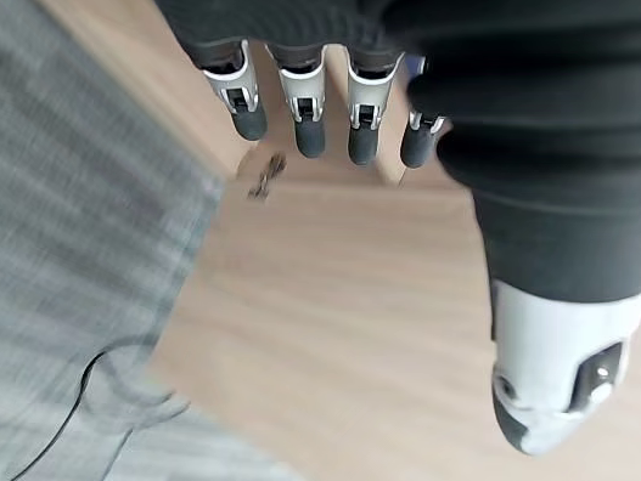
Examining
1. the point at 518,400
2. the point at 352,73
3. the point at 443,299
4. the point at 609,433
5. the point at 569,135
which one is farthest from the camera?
the point at 443,299

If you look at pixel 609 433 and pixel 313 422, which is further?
pixel 313 422

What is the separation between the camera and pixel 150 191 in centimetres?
73.3

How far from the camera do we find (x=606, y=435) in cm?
35.1

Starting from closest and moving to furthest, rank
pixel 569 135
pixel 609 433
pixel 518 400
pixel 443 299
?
1. pixel 569 135
2. pixel 518 400
3. pixel 609 433
4. pixel 443 299

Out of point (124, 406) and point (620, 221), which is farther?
point (124, 406)

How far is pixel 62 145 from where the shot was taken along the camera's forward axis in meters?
0.613

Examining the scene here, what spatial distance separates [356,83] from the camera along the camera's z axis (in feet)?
0.482

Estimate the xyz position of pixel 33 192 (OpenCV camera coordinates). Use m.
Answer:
(-0.430, -0.072, 0.594)

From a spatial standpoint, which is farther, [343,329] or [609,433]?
[343,329]

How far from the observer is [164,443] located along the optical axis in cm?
85.1

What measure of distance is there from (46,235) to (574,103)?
2.398ft

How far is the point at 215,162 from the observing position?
758 millimetres

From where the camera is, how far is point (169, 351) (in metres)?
0.691

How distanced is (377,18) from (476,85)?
0.068 feet

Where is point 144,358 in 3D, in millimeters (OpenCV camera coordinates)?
(-354, 240, 779)

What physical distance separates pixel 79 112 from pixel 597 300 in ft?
2.410

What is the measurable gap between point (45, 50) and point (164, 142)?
0.214 meters

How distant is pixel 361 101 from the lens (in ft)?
0.504

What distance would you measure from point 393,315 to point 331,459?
0.642 feet

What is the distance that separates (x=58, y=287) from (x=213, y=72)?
64.2 cm

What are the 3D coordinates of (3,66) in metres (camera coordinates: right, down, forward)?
(-0.432, -0.238, 0.543)

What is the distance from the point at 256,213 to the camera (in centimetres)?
71.7
